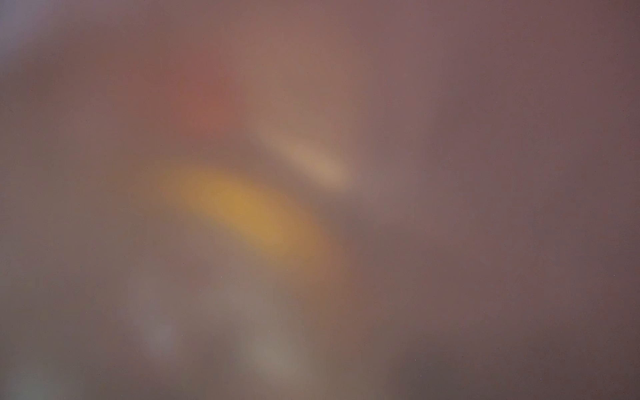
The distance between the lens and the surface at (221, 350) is two inches.
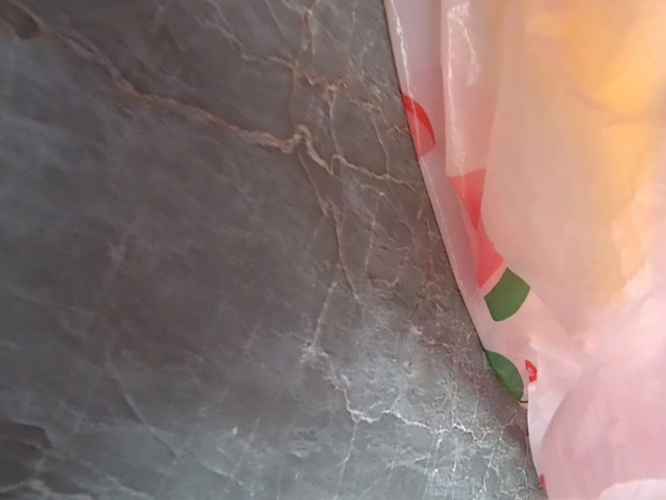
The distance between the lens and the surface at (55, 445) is four inches.
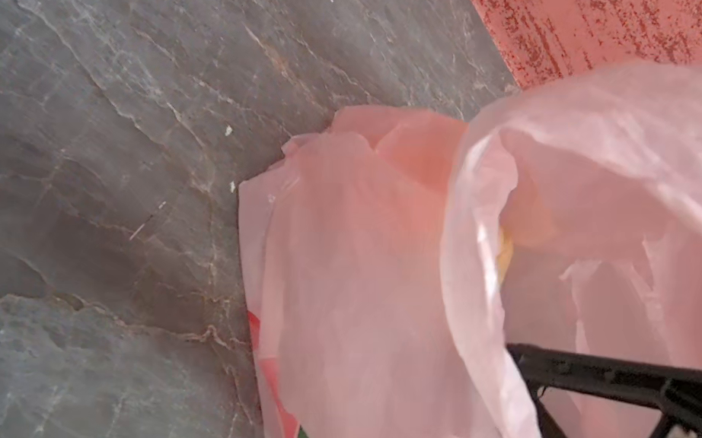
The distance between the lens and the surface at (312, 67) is fourteen inches.
